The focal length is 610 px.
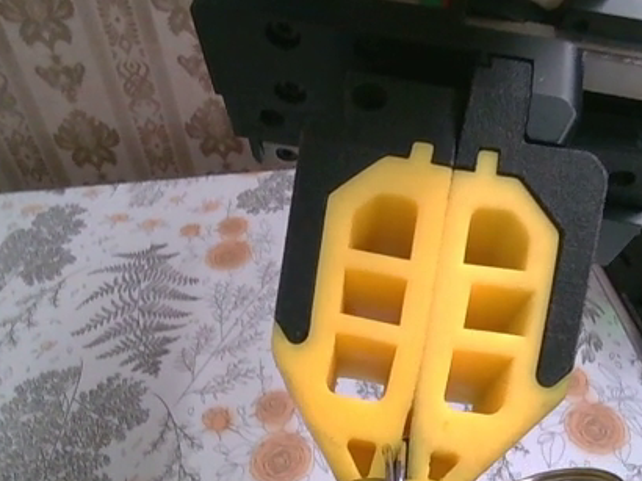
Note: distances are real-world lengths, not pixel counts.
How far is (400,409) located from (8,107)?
686 mm

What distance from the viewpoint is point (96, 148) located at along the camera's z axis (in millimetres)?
705

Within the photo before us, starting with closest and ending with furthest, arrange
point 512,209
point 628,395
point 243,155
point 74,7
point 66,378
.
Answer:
point 512,209, point 628,395, point 66,378, point 74,7, point 243,155

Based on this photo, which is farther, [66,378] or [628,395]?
[66,378]

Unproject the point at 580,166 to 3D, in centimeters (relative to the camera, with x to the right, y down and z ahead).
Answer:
(4.4, -1.3, 10.1)

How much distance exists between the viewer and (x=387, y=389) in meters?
0.098

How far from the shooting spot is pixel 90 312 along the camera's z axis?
0.508m

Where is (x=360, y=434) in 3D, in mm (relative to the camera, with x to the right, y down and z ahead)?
(7, 32, 98)

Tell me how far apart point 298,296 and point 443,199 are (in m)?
0.029

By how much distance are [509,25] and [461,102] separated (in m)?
0.019

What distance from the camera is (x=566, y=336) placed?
0.097m

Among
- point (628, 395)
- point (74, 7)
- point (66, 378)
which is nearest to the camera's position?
point (628, 395)

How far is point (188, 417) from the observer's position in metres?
0.413

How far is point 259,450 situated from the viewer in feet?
1.268

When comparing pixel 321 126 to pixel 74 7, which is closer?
pixel 321 126

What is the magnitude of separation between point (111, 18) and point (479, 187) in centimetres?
59.7

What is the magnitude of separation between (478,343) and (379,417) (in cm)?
2.0

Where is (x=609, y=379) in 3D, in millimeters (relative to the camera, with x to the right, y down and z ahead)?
(200, 96, 398)

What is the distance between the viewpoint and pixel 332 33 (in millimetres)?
112

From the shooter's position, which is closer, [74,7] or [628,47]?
[628,47]

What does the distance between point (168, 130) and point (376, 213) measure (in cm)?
61.9

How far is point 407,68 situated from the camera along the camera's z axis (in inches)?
4.48

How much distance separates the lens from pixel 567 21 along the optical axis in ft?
0.380
